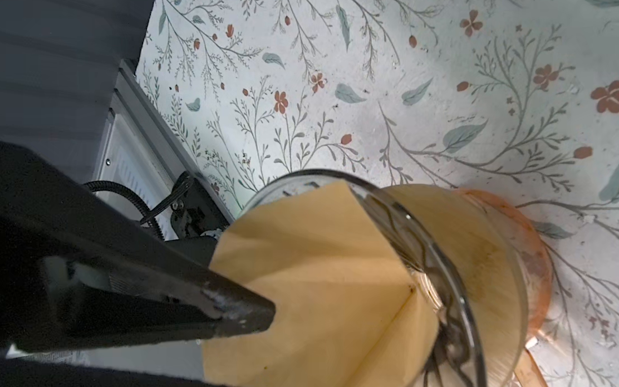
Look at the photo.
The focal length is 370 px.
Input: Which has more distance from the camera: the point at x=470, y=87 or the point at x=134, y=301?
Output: My answer is the point at x=470, y=87.
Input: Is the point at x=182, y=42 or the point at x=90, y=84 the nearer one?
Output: The point at x=182, y=42 is in front.
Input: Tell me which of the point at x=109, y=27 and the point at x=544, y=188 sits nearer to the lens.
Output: The point at x=544, y=188 is nearer the lens.
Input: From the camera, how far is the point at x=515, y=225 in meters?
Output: It's 0.204 meters away.
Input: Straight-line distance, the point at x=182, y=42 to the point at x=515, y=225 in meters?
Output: 0.399 meters or so.
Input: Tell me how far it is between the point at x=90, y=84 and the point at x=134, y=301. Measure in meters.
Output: It's about 0.518 meters.
